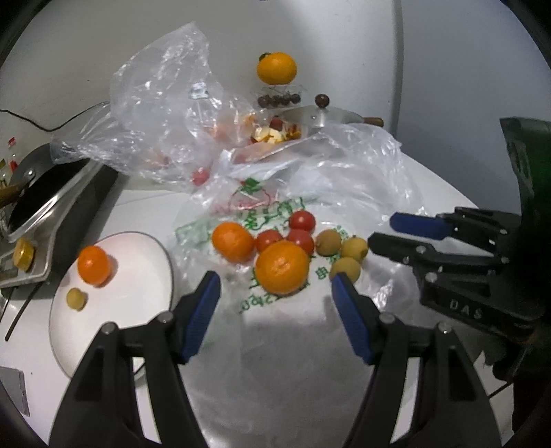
The width across the big orange at pixel (282, 268) works out to 4.3 cm.
From the white plate at pixel (140, 289) to the big orange at pixel (282, 268) it is 14.5 cm.
The big orange at pixel (282, 268) is at a depth of 15.4 cm.
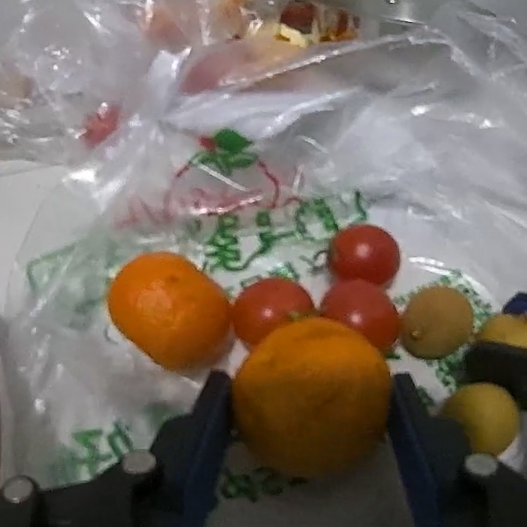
The big orange at pixel (165, 305) is at a depth of 11.8 cm.
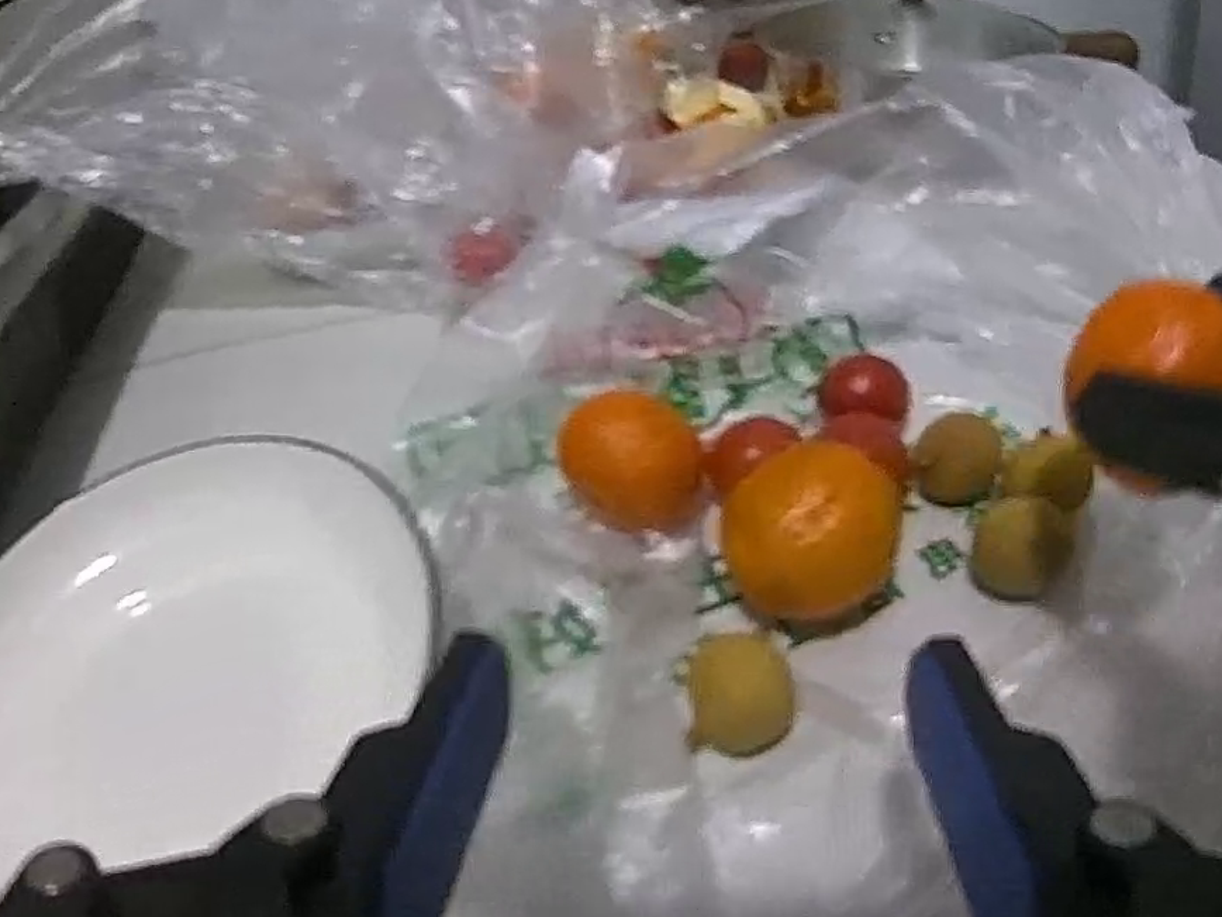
The plastic bag at pixel (358, 66) is at a depth of 30.5 cm.
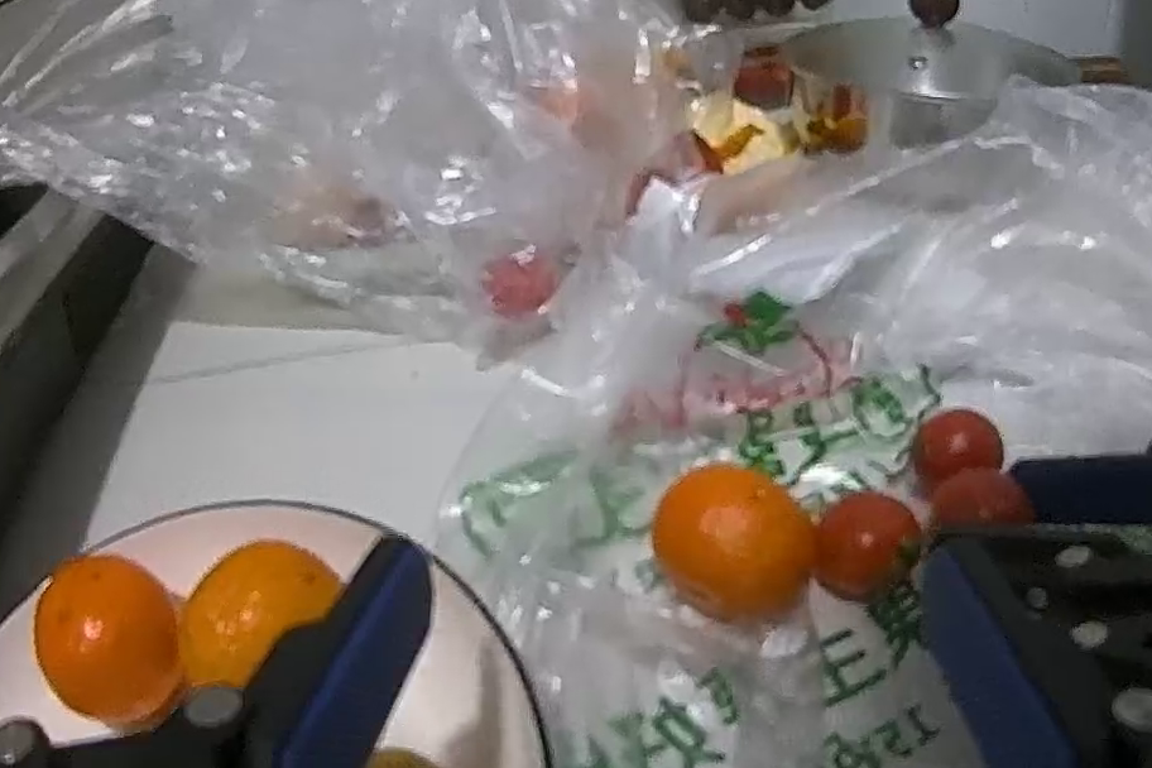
The orange at pixel (735, 547) is at a depth of 17.0 cm.
